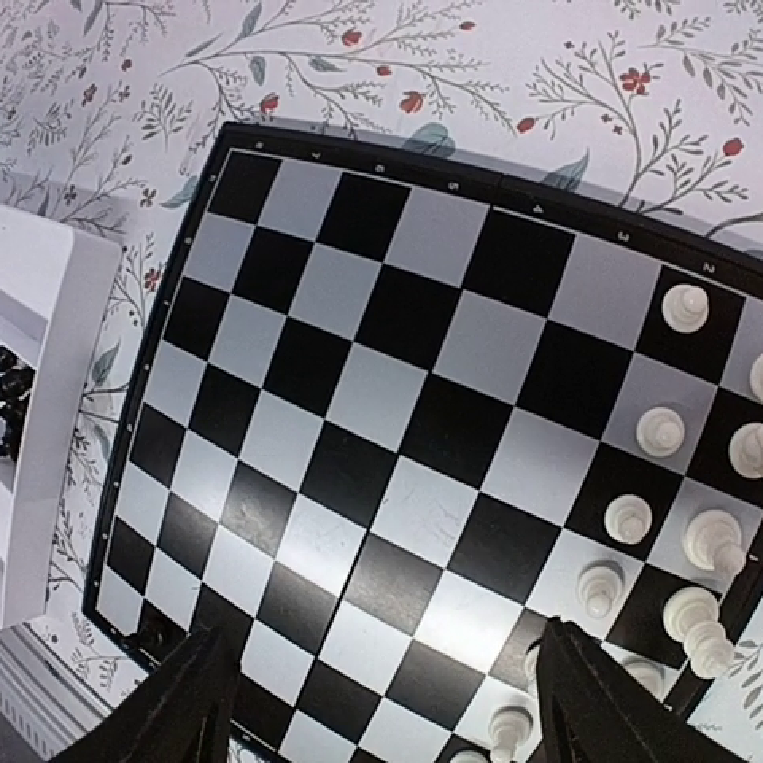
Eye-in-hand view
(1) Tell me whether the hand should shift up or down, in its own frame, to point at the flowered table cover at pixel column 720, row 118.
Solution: up
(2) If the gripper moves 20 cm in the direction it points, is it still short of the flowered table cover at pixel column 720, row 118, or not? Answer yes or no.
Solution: no
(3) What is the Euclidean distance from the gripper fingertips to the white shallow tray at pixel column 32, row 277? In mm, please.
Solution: 346 mm
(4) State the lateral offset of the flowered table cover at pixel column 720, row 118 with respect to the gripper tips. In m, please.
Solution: right: 0.134 m
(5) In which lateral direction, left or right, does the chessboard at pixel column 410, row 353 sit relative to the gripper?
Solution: right
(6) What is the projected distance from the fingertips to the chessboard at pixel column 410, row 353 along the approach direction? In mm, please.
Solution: 117 mm
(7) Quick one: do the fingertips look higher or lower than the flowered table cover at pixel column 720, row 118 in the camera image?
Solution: lower
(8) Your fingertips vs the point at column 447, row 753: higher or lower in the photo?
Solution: higher
